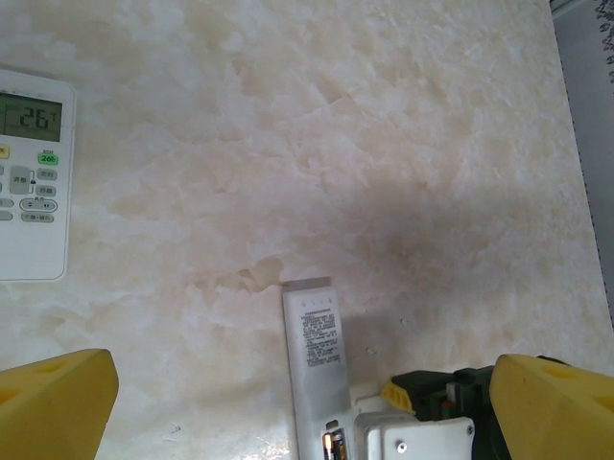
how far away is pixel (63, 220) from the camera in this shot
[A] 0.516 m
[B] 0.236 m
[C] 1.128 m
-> B
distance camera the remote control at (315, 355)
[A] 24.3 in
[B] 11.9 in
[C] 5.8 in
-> B
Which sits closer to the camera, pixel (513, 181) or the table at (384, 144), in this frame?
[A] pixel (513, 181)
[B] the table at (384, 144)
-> B
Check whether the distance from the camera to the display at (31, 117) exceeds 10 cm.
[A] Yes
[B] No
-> A
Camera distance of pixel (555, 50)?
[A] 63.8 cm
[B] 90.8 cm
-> A
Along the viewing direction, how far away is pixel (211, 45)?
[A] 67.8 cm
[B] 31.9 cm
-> B
